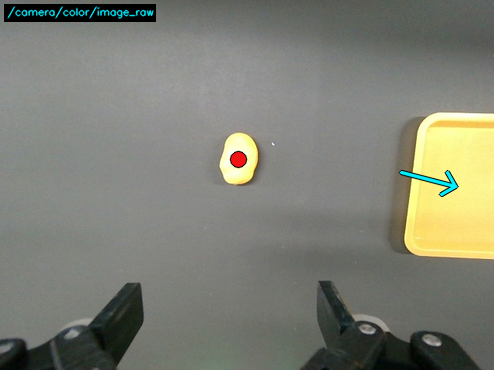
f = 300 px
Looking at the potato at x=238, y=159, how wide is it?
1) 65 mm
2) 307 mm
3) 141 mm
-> 1
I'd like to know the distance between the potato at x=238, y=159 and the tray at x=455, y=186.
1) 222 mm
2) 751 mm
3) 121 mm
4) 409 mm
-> 4
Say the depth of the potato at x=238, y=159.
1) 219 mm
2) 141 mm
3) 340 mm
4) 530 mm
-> 4
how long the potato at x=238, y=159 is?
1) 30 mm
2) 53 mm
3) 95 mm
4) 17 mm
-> 3
